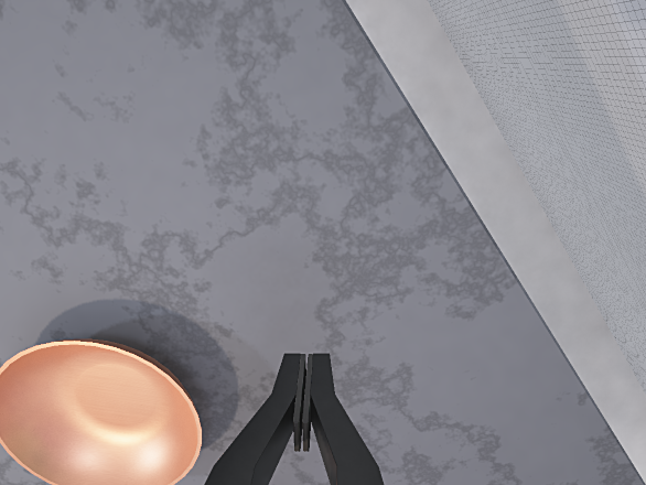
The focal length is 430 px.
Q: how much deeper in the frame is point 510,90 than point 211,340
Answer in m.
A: Estimated 0.347 metres.
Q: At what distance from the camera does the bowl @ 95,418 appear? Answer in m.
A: The camera is 0.375 metres from the bowl @ 95,418.
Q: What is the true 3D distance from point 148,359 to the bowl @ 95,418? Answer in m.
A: Around 0.117 metres, point to point.
